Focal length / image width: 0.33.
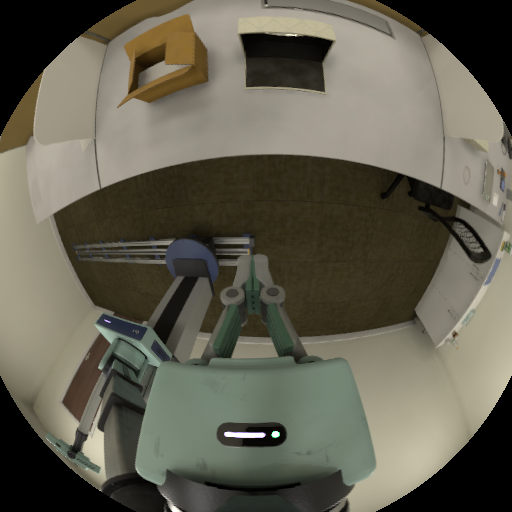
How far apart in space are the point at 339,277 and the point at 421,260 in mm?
1102

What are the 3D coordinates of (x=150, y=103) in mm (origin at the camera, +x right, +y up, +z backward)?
(-306, 442, -281)

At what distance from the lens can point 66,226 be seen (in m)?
1.366

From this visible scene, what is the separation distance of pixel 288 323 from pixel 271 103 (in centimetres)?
45.7

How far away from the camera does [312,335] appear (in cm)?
191.6

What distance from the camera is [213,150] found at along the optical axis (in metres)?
0.366

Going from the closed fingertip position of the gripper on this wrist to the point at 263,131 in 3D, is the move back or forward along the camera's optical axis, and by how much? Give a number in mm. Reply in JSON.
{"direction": "forward", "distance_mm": 200}

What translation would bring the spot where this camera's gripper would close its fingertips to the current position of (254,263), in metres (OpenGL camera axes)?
(0.001, 0.010, 0.006)

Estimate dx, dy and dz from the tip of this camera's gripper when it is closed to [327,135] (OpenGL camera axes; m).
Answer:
(0.180, 0.316, -0.188)

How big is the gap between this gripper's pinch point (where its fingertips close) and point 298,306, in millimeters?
1655

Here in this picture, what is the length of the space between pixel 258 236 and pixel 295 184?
1.568ft

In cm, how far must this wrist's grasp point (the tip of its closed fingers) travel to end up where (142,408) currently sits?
28.6

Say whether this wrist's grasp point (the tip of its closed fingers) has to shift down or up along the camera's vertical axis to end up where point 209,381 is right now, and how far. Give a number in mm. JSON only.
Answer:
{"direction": "down", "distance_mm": 24}

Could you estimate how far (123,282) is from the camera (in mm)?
1733

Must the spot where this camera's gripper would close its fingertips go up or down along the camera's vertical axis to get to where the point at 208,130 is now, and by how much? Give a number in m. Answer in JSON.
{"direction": "up", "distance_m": 0.334}

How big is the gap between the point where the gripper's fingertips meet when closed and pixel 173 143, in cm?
44.8

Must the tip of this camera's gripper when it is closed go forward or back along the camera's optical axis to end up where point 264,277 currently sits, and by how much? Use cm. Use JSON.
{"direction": "back", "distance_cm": 2.2}

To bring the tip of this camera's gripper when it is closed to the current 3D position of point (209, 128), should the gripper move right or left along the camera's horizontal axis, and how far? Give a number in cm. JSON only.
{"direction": "left", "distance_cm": 11.5}

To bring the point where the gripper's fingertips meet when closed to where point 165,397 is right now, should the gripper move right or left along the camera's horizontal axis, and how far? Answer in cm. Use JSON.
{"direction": "left", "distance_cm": 2.7}

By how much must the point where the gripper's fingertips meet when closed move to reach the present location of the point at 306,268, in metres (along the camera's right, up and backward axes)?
(0.435, -0.091, -1.276)
